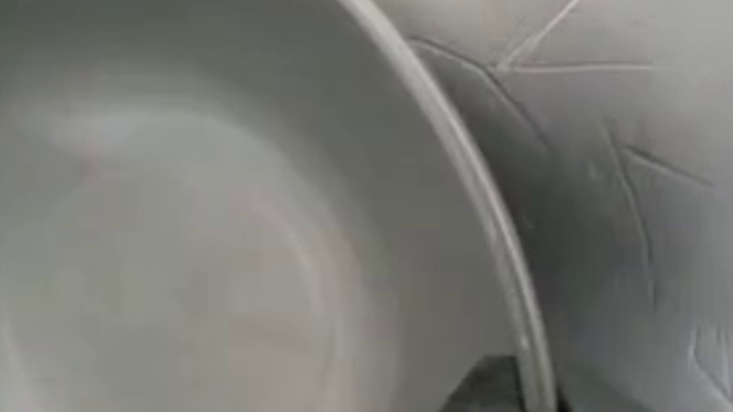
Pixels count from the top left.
Q: The point at x=455, y=272 closer than the point at x=460, y=104? Yes or no?
A: Yes
Q: The point at x=6, y=168 is how far from the camera, in metres?
A: About 0.155 meters.
Q: Compute the depth of the point at x=463, y=89 in camera coordinates. Measure in metres.
A: 0.157 meters or so.
Q: Check: the point at x=343, y=198 nearer than 0.29 meters to camera? Yes or no?
A: Yes
Q: If I'm looking through this camera, how far away is the point at x=235, y=402, in metres?
A: Depth: 0.155 meters.
